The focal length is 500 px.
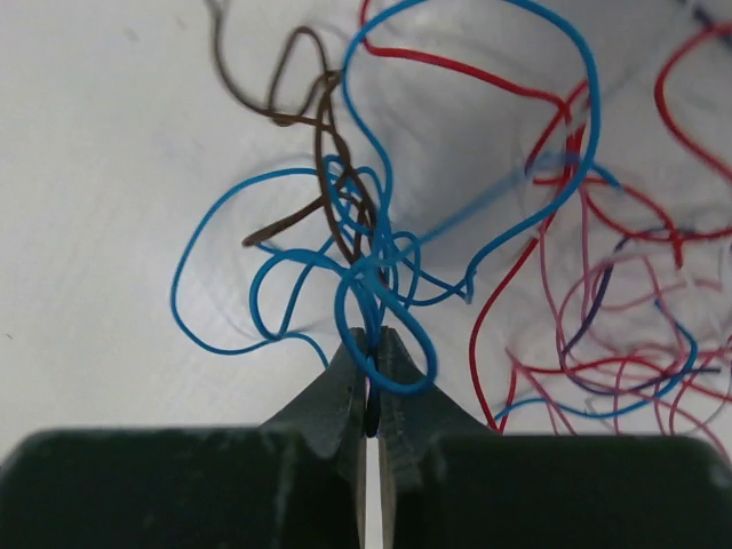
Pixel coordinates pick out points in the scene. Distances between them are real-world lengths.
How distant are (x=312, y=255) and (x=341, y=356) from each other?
0.211ft

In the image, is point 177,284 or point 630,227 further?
point 177,284

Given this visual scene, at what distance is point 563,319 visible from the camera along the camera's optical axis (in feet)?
0.545

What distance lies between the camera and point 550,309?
0.542ft

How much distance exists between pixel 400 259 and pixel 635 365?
0.090 meters

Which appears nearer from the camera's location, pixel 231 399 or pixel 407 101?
pixel 407 101

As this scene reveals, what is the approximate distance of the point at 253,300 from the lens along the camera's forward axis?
7.41 inches

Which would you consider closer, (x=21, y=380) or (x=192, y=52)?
(x=192, y=52)

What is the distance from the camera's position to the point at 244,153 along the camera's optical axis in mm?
160

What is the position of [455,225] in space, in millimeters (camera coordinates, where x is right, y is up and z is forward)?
(29, 15, 157)

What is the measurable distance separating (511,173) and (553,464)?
126 millimetres

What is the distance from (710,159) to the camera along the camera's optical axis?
13.3 cm

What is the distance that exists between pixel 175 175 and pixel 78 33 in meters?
0.049

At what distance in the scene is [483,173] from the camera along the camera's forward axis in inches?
5.81

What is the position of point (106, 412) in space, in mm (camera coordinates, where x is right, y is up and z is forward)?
(-125, -66, 239)

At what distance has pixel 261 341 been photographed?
19.7cm

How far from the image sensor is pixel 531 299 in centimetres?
16.5

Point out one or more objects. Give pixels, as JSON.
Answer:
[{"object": "blue cable", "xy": [381, 270]}]
